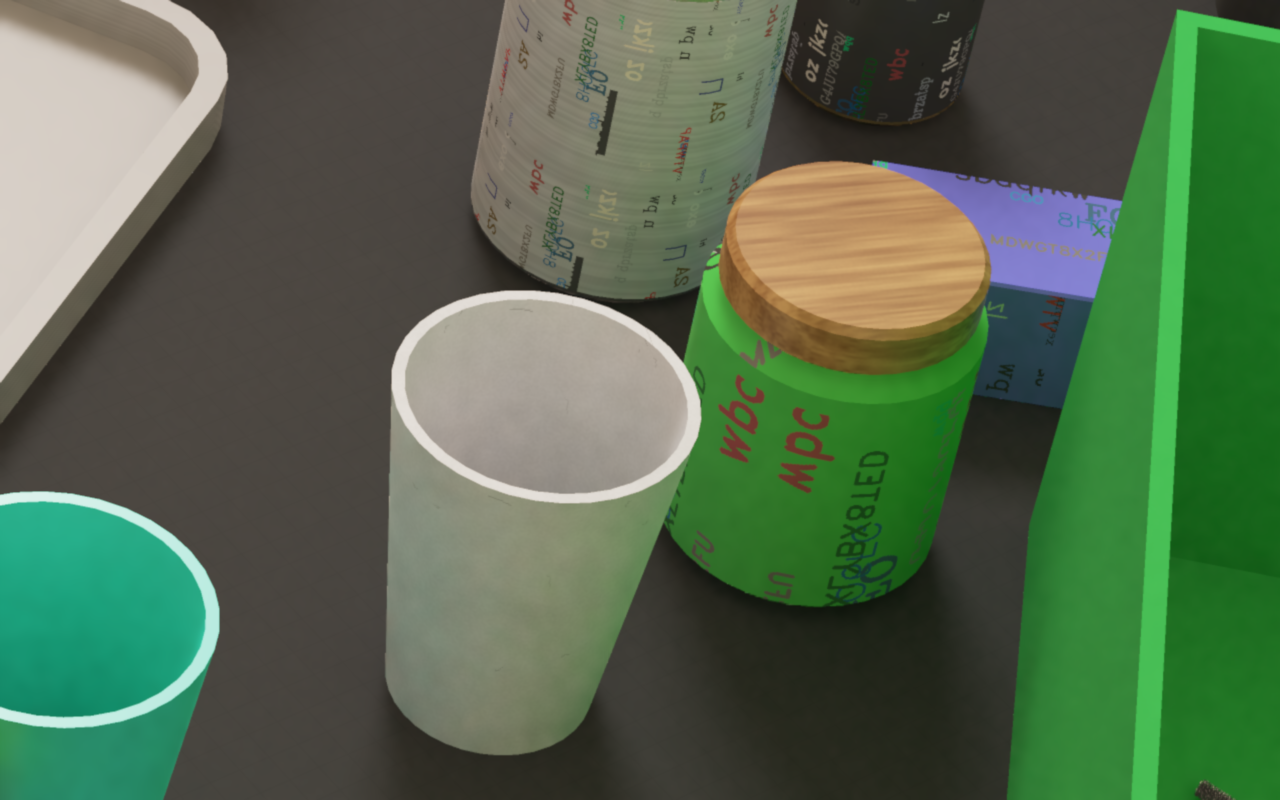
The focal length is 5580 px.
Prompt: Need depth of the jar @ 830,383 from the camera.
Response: It's about 4.4 ft away.

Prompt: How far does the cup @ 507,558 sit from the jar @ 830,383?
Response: Best guess: 0.3 ft.

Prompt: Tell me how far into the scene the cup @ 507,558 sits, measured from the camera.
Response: Around 4.2 ft.

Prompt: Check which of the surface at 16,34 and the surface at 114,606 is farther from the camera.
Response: The surface at 16,34 is the more distant one.

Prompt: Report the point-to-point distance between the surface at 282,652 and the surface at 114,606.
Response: Roughly 0.3 ft.

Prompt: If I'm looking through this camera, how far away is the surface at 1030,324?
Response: It's roughly 4.8 ft from the lens.

